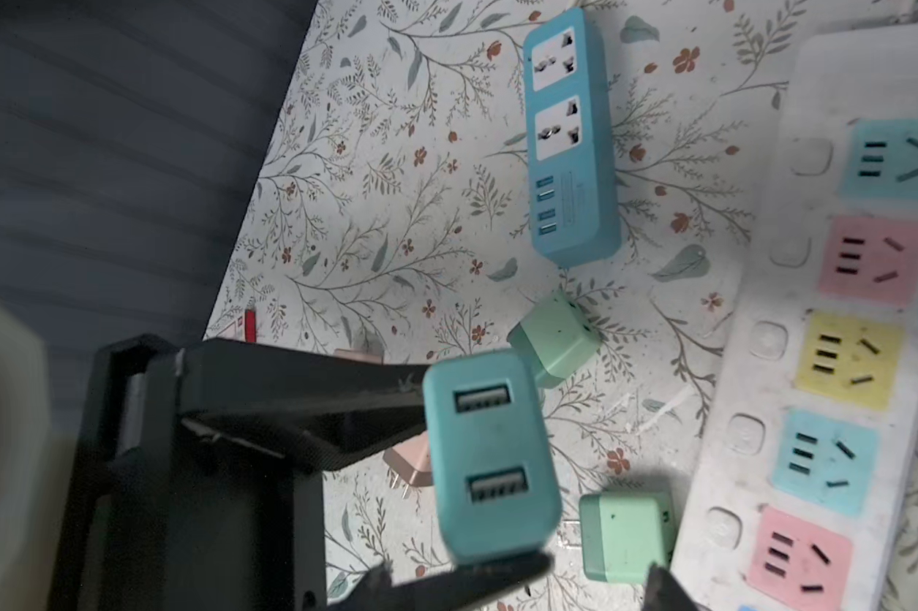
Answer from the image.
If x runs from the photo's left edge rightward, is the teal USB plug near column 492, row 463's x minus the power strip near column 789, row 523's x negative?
Yes
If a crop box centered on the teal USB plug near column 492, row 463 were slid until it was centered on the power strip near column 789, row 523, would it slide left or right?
Right
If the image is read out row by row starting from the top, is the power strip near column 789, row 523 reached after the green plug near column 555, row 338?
Yes
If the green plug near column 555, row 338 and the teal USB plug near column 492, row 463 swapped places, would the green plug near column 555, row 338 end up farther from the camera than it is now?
No
